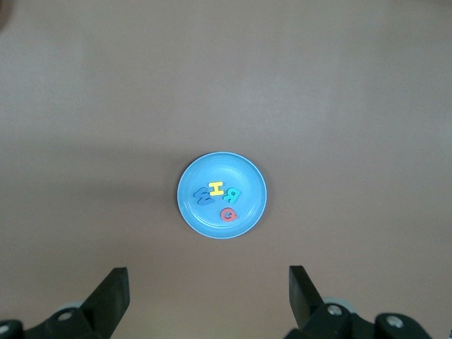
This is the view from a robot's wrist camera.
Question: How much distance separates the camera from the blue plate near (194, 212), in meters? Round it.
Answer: 0.62 m

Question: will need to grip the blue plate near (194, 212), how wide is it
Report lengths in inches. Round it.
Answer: 8 in

